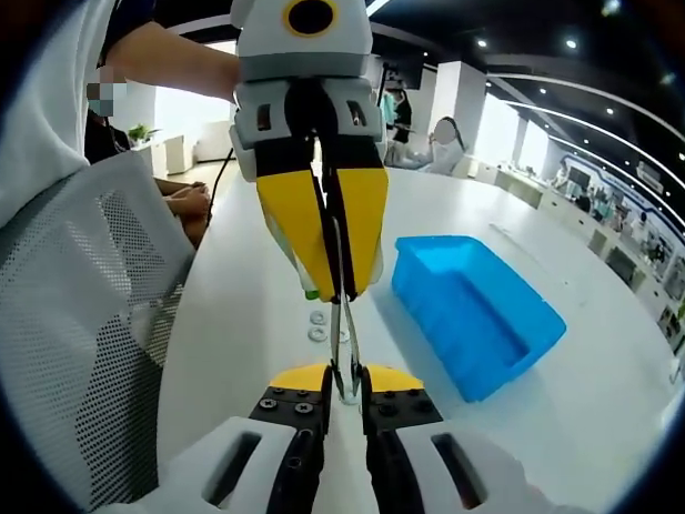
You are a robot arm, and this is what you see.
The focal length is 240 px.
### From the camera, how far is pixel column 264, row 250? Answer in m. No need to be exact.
0.28 m.

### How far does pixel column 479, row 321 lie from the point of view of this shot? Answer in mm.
209 mm.

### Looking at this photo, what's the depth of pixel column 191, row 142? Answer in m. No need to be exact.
3.21 m.

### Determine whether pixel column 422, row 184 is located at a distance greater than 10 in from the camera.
Yes.

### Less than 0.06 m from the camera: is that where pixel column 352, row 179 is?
No.

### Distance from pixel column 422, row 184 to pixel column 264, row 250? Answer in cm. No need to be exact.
55 cm.

